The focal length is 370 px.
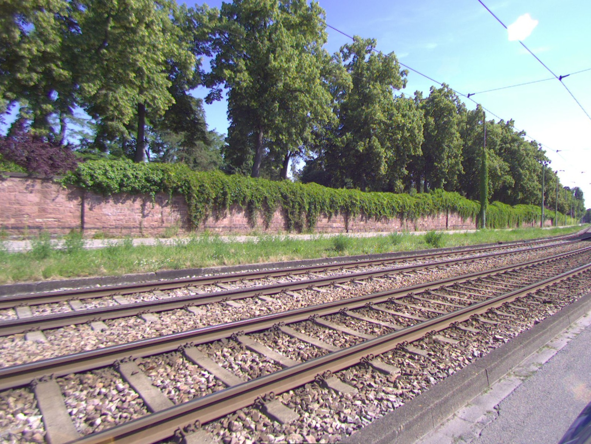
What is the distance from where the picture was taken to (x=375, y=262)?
37.4 feet

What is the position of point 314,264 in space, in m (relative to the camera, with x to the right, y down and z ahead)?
(0.51, 1.06, 9.55)

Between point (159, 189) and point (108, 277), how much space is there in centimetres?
864

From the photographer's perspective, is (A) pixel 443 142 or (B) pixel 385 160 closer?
(B) pixel 385 160

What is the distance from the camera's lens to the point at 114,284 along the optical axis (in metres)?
6.61

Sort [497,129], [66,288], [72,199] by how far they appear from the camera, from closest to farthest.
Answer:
[66,288] < [72,199] < [497,129]

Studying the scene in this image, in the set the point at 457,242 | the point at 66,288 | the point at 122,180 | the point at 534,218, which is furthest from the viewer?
the point at 534,218

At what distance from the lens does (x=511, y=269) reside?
10.7 metres

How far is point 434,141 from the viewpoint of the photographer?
38682mm

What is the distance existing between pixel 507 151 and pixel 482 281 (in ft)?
185

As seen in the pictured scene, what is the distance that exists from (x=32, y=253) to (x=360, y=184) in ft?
91.3

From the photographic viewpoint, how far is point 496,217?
4222 cm

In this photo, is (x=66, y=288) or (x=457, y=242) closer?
(x=66, y=288)

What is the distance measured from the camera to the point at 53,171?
41.8 feet

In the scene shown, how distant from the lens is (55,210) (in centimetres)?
1306

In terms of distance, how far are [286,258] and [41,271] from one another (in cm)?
559

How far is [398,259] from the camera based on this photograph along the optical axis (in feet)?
40.1

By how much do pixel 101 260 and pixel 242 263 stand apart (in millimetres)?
3048

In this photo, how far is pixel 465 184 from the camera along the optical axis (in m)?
47.0

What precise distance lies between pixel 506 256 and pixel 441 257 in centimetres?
294

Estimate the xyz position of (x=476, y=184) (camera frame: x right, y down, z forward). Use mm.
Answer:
(19393, -3855, 38407)

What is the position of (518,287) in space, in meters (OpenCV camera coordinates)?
(4.98, 1.41, 8.01)

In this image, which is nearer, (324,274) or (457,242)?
(324,274)
